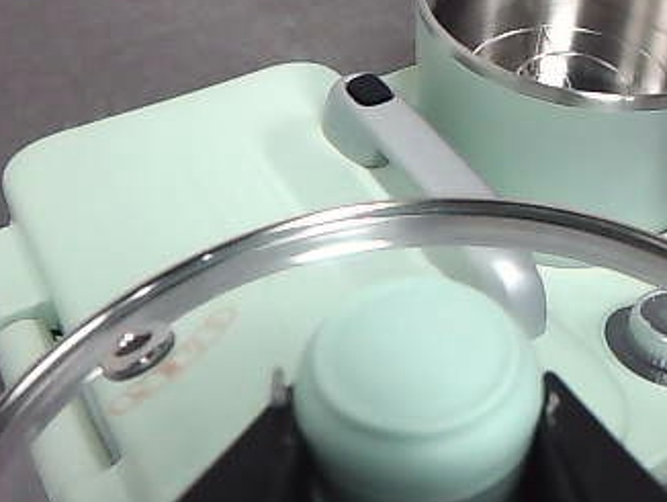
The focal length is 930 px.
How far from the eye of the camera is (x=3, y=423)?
16.6 centimetres

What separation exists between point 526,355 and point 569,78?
1.268 ft

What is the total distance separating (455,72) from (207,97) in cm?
12.4

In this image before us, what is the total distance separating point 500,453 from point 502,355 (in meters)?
0.01

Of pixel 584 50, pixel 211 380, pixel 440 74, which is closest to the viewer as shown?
pixel 211 380

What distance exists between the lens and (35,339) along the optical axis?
0.37m

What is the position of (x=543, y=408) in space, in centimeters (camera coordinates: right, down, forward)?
(2.4, 1.8, 10.7)

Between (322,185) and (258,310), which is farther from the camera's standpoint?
(322,185)

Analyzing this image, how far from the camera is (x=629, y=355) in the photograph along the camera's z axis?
362 mm

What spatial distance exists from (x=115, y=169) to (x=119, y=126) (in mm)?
29

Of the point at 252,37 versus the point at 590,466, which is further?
the point at 252,37

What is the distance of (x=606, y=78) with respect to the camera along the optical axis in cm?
47.3

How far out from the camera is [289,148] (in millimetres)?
419

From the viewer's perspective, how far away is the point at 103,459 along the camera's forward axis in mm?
171

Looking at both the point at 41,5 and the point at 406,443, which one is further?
the point at 41,5

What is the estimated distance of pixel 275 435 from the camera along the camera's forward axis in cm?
10.5

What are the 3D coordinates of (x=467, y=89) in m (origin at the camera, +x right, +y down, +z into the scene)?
(0.057, -0.069, 0.388)

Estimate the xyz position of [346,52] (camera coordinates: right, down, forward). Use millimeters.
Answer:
(9, -133, 615)

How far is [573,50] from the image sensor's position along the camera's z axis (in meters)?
0.48

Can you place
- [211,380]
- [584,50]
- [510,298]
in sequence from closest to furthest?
[211,380], [510,298], [584,50]

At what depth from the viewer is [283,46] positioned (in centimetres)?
62.1

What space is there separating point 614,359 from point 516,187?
0.09m

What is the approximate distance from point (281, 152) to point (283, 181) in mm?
19
